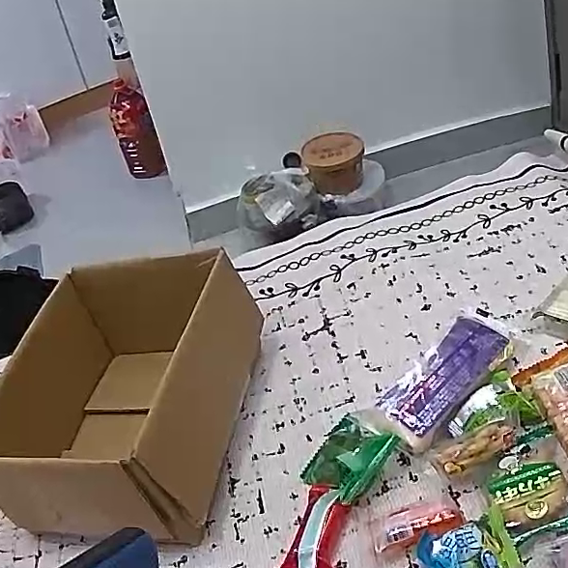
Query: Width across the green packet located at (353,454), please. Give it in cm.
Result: 4.4 cm
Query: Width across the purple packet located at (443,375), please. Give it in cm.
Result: 4.3 cm
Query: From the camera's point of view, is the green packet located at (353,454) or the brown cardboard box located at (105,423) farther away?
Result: The brown cardboard box
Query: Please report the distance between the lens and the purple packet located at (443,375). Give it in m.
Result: 0.480 m
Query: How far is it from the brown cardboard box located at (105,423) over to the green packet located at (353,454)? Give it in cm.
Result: 23.6 cm
